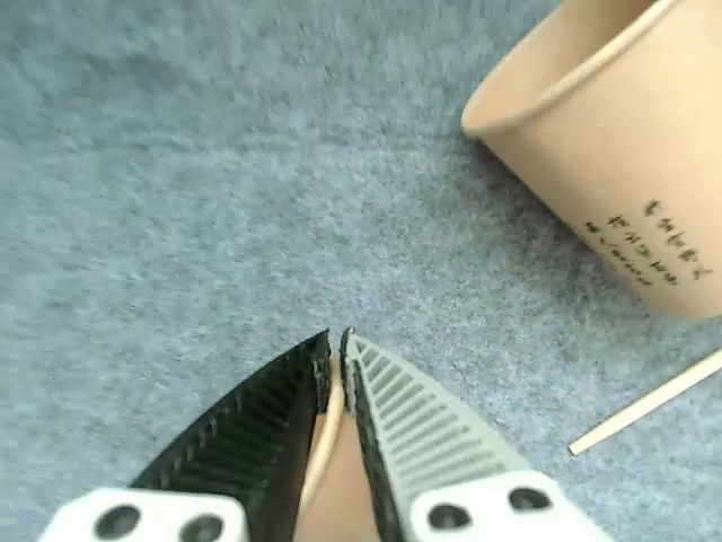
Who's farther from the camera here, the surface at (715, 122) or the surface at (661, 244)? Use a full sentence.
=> As for the surface at (715, 122) and the surface at (661, 244), the farther away is the surface at (661, 244).
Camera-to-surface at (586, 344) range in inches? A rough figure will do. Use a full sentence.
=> The distance from the camera to the surface at (586, 344) is 8 inches.
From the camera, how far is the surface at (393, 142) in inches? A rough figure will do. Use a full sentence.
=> The surface at (393, 142) sits 7 inches from the camera.
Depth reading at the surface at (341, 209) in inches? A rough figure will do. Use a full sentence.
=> The image puts the surface at (341, 209) at a depth of 8 inches.
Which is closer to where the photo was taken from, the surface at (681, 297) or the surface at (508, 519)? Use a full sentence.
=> Between the surface at (681, 297) and the surface at (508, 519), the one more in the foreground is the surface at (508, 519).
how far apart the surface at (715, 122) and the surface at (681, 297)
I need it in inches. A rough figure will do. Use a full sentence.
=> The straight-line distance between the surface at (715, 122) and the surface at (681, 297) is 2 inches.
